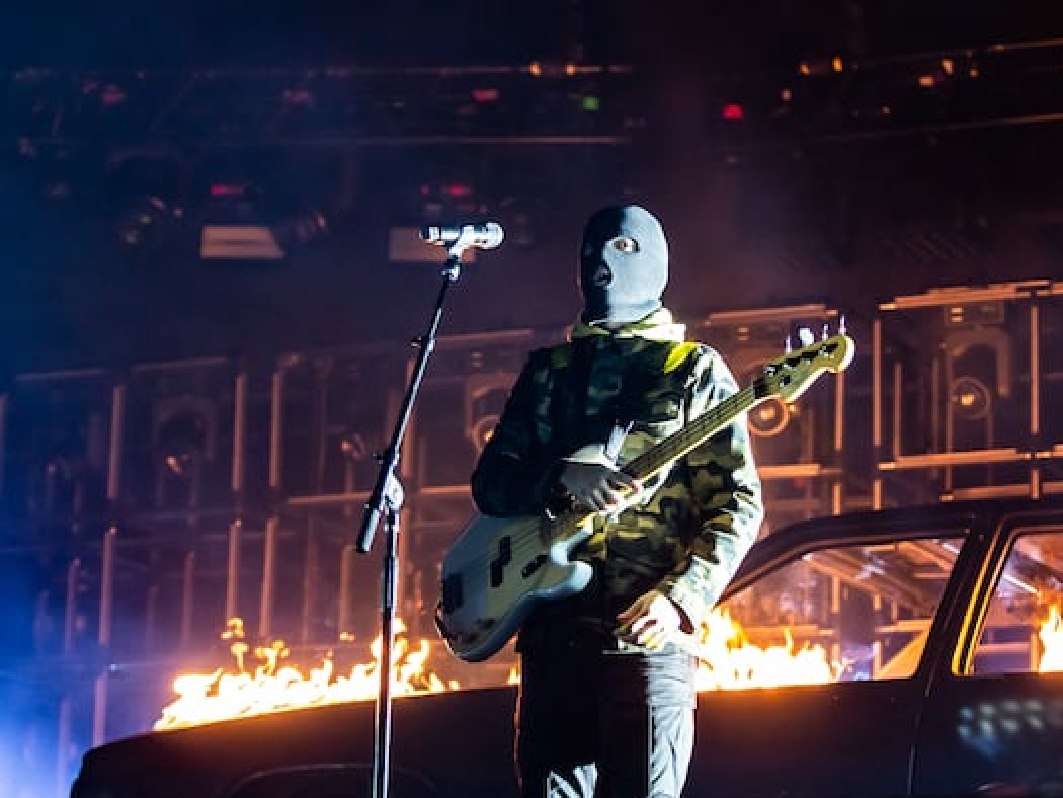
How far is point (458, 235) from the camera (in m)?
5.184
